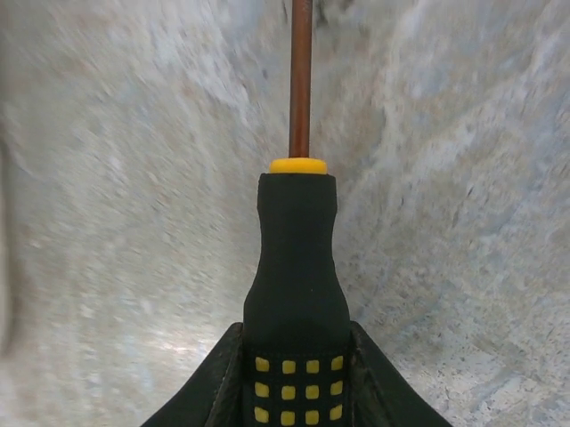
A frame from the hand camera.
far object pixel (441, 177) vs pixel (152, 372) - pixel (152, 372)
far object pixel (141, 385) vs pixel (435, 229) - pixel (141, 385)
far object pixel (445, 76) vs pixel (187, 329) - pixel (187, 329)
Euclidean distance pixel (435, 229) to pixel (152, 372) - 103 millimetres
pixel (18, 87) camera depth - 113 millimetres
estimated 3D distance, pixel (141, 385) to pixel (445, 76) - 137 millimetres
